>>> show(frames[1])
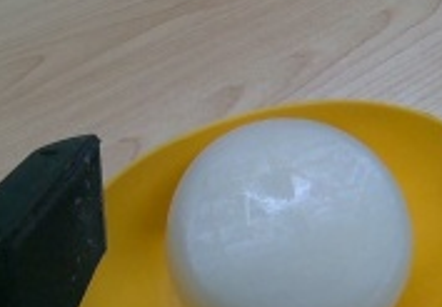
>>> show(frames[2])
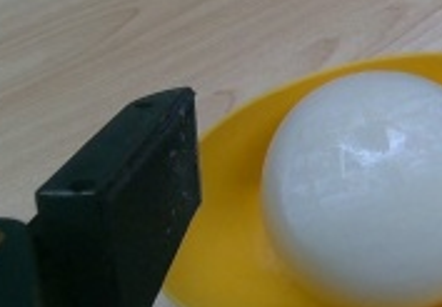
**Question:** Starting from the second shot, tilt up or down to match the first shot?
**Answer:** Up

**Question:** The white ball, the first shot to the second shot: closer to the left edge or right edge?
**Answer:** Right edge

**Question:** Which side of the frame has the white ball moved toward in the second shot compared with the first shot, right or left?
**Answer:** Right

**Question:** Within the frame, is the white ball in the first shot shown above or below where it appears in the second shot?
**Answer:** Below

